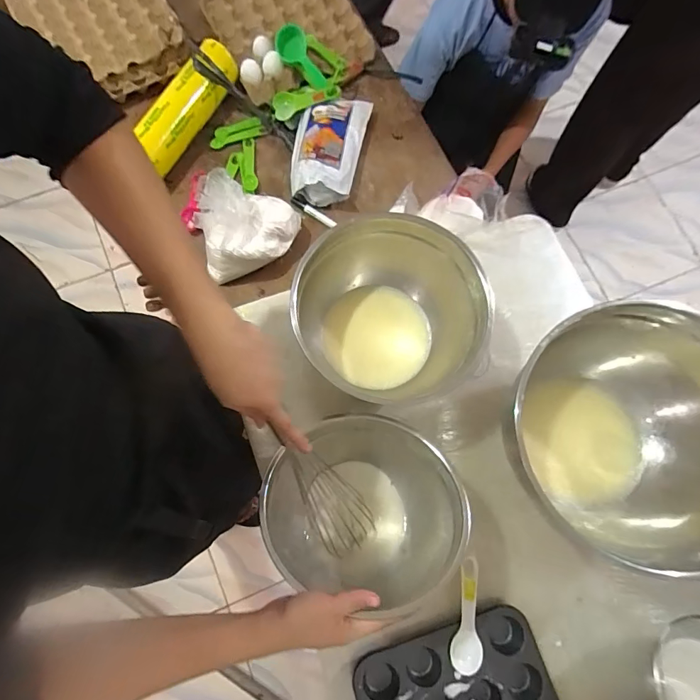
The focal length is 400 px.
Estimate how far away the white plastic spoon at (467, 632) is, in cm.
54.5
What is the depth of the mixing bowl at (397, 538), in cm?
52.8
